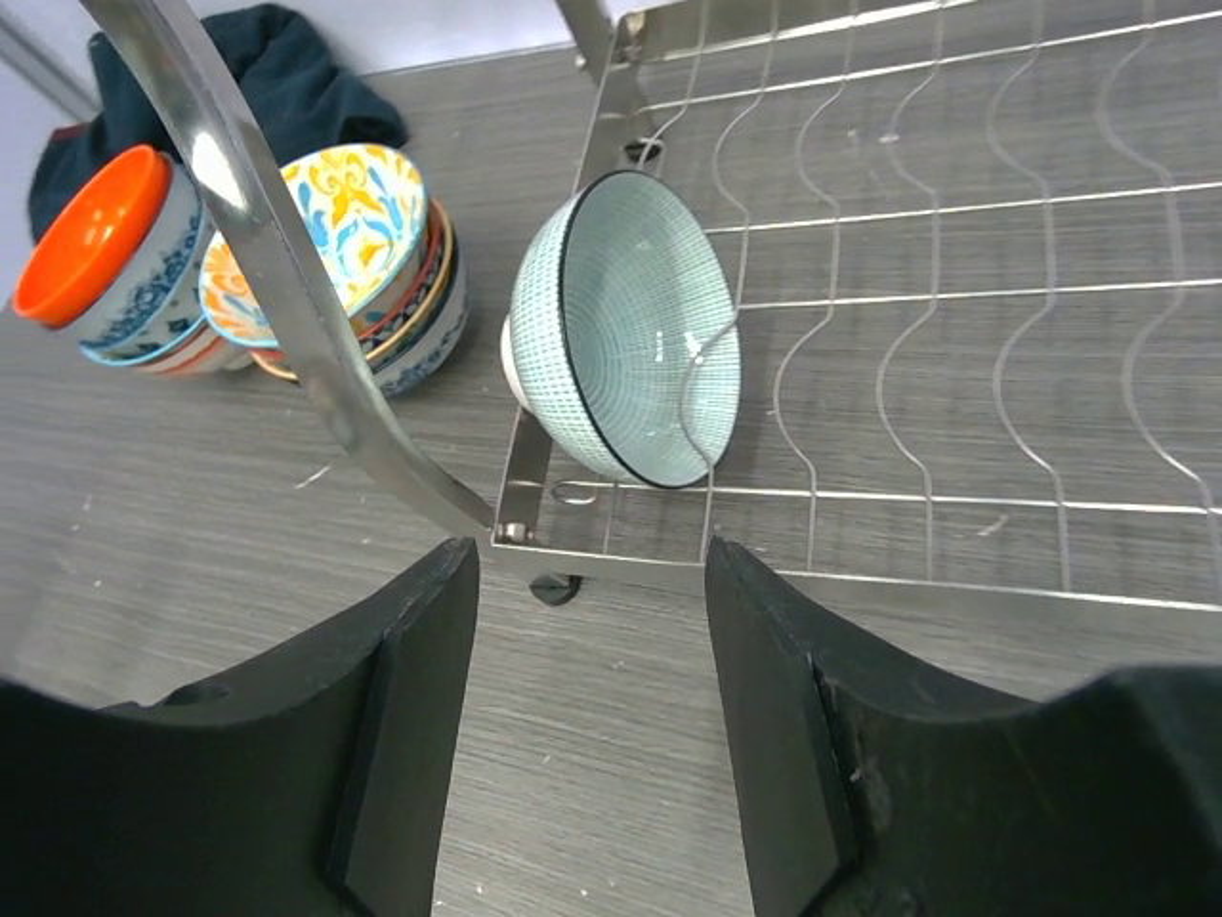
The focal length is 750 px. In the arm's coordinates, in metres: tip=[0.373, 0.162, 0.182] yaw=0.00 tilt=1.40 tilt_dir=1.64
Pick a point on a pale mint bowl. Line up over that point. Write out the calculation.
Pale mint bowl: pixel (621, 295)
Where the gripper would land: (753, 715)
Error right in the picture ≈ -0.024 m
Error up in the picture ≈ 0.153 m
Picture right, in the arm's axes = (cos(yaw), sin(yaw)) = (cos(0.00), sin(0.00)) = (1.000, 0.000)
Picture up, in the arm's axes = (-sin(yaw), cos(yaw)) = (0.000, 1.000)
Move = error right × picture right + error up × picture up = -0.024 × (1.000, 0.000) + 0.153 × (0.000, 1.000) = (-0.024, 0.153) m
Goal = tip + move = (0.373, 0.162) + (-0.024, 0.153) = (0.349, 0.315) m
Distance to move = √((-0.024)² + 0.153²) = 0.155 m
Lined up already (within 0.02 m)? 0.155 ≥ 0.02, so no
